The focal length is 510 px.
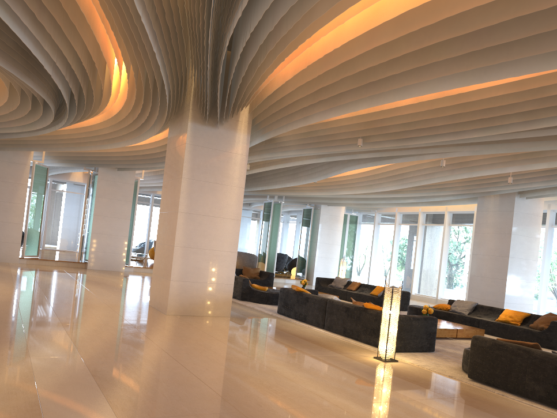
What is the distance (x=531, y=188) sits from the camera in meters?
12.3

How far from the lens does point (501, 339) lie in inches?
242

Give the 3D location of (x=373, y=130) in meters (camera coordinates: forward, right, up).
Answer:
(9.42, 1.73, 1.43)

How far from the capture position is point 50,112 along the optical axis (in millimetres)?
11087

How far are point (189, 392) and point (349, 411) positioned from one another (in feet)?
4.86

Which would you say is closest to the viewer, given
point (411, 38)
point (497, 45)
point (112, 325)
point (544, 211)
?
point (497, 45)

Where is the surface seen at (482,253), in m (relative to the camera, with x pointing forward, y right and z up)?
(14.38, 5.82, -1.28)

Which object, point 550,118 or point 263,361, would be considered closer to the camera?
point 263,361

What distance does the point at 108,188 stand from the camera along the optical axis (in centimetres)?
1799

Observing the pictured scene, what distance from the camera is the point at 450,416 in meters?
4.71

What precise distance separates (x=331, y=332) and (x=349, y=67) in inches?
184

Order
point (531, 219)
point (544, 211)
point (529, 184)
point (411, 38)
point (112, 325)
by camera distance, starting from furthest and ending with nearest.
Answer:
point (544, 211)
point (531, 219)
point (529, 184)
point (112, 325)
point (411, 38)

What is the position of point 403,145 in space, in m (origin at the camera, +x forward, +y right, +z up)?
(9.44, 2.30, 1.16)

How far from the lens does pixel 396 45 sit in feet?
19.7

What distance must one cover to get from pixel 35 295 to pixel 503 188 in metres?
11.0

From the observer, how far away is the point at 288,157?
12.8 m

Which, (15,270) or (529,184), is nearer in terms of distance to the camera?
(529,184)

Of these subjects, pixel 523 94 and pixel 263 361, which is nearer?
pixel 263 361

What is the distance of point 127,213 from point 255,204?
956cm

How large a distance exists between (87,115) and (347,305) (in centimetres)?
677

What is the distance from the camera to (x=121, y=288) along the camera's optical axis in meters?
12.7

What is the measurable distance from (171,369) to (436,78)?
4596mm

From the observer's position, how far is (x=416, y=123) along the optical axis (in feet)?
28.4
